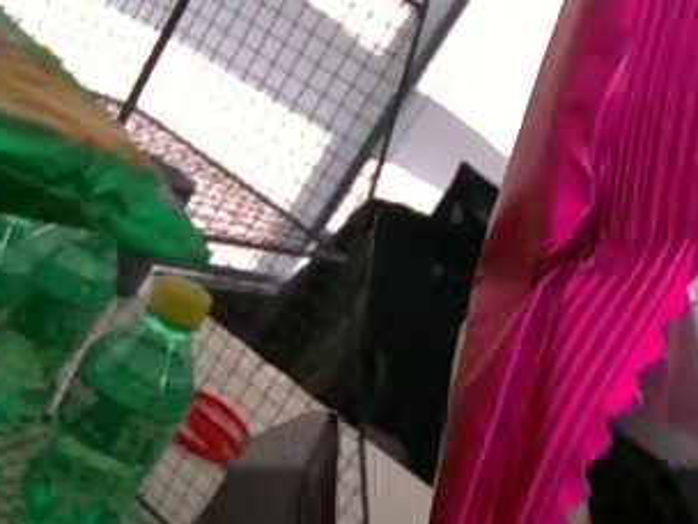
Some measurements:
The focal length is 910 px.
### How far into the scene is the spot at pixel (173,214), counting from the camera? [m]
It's 0.298 m away.

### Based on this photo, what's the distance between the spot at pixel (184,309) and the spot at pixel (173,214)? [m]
I get 0.164 m.

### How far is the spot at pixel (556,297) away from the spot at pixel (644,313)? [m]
Roughly 0.009 m in a straight line.

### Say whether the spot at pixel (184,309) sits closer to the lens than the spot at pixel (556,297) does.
no

